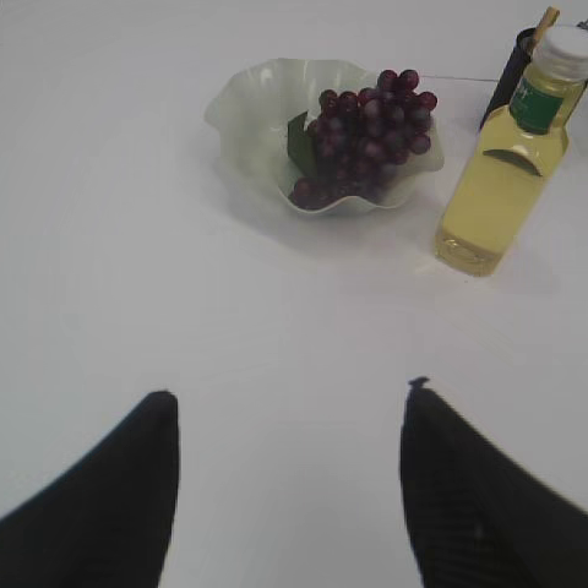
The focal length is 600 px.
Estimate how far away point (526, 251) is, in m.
0.547
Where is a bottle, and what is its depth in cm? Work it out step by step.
Position in the image: (521, 147)
Endpoints: (459, 269), (579, 29)
Size in the image = √((579 − 459)² + (269 − 29)²) = 268 px
Real size ≈ 20.7 cm
Distance = focal length × real size ÷ size in the image = 600 × 20.7 ÷ 268 = 46.3 cm
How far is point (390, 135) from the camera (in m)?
0.508
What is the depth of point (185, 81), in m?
0.650
